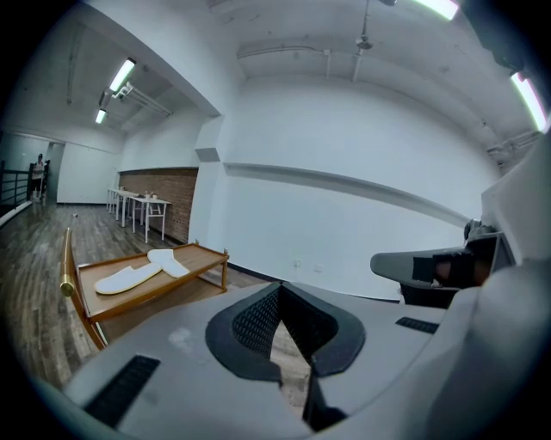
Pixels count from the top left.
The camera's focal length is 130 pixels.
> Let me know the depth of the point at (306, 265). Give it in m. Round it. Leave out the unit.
1.56
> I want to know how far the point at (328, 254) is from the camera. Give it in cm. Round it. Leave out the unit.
149
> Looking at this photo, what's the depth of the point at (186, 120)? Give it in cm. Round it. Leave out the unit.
186
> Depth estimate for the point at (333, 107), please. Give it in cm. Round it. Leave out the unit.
126
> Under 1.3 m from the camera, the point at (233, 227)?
no
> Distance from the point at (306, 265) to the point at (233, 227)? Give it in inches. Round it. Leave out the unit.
43
